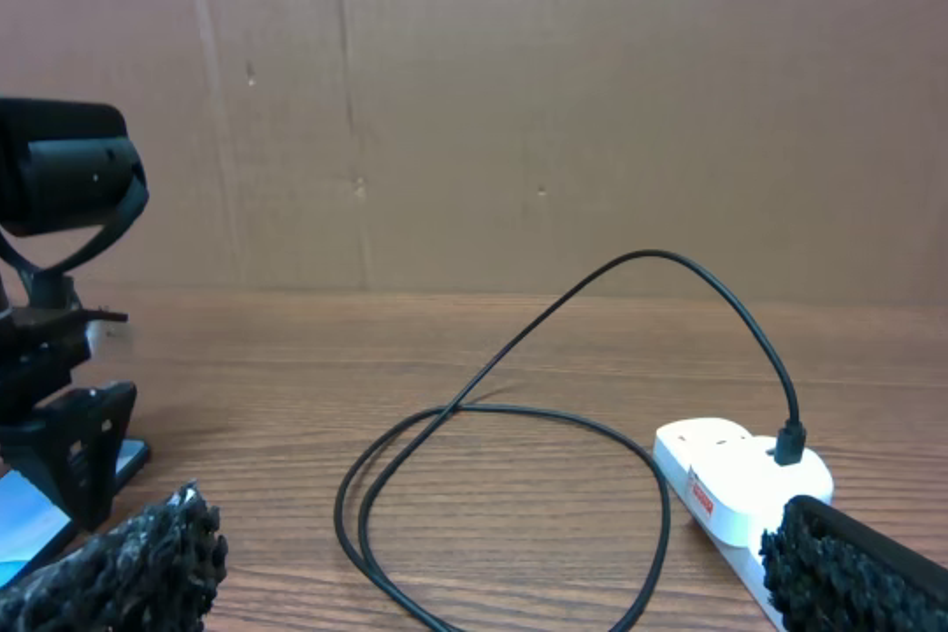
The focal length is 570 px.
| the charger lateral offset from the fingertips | 14.4 centimeters right |
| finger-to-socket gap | 23.2 centimeters |
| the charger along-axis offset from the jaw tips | 16.3 centimeters |
